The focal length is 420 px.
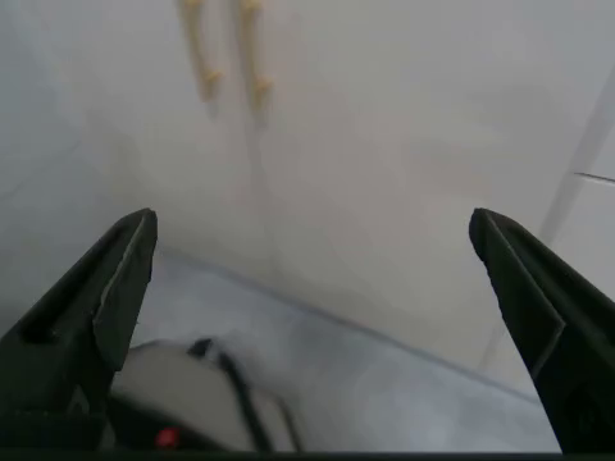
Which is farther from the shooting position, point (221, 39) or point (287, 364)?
point (287, 364)

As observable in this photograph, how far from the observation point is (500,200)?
53.1 centimetres

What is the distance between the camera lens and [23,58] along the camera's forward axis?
711 millimetres

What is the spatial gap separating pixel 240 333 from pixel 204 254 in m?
0.227

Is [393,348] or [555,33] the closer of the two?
[555,33]

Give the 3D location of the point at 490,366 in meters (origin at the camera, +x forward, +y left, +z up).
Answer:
(0.803, -0.341, -0.257)

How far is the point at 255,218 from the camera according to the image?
2.651 feet

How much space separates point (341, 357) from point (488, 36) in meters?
0.651

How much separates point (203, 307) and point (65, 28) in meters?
0.613

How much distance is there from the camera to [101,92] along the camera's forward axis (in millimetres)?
733

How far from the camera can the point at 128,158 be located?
85.6cm

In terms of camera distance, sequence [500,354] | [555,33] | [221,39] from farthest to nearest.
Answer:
[500,354], [221,39], [555,33]

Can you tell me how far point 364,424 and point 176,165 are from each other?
59.9cm

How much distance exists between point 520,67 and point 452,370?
24.29 inches

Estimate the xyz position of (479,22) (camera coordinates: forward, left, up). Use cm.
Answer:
(40.5, -16.3, 19.8)

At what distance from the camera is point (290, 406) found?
2.642 ft

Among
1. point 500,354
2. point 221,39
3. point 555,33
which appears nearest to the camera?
point 555,33

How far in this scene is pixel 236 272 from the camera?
3.323 feet

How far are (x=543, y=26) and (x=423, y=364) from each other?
65.1 centimetres

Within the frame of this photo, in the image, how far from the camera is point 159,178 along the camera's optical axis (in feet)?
2.807

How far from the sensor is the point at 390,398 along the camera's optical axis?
80.5cm

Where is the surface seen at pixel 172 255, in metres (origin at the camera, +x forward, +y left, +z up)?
(1.065, 0.351, -0.064)
